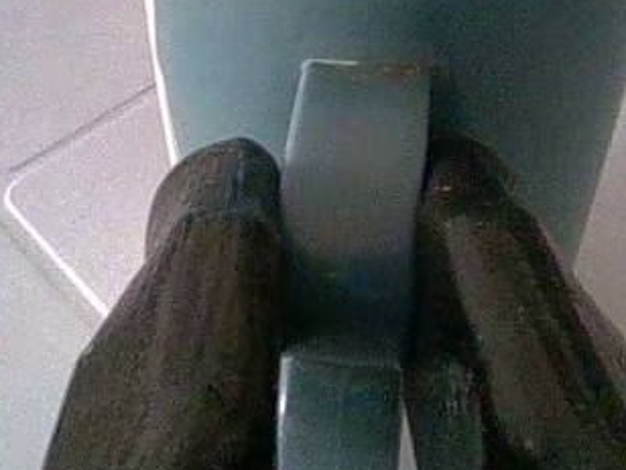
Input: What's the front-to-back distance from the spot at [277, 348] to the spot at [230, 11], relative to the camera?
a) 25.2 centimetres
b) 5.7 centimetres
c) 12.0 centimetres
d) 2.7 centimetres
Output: d) 2.7 centimetres
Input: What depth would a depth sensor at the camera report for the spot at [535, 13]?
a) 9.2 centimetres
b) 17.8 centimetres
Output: a) 9.2 centimetres
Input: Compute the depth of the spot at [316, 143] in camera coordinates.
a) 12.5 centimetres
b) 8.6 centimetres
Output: b) 8.6 centimetres
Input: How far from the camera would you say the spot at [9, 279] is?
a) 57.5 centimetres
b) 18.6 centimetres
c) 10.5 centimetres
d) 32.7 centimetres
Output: b) 18.6 centimetres
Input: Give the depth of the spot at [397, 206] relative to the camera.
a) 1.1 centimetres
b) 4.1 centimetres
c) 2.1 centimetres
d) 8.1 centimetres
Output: d) 8.1 centimetres
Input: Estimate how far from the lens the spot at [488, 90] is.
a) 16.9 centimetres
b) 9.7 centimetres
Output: b) 9.7 centimetres
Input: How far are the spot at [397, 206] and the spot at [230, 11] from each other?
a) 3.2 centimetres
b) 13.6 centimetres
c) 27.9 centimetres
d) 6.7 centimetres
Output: a) 3.2 centimetres
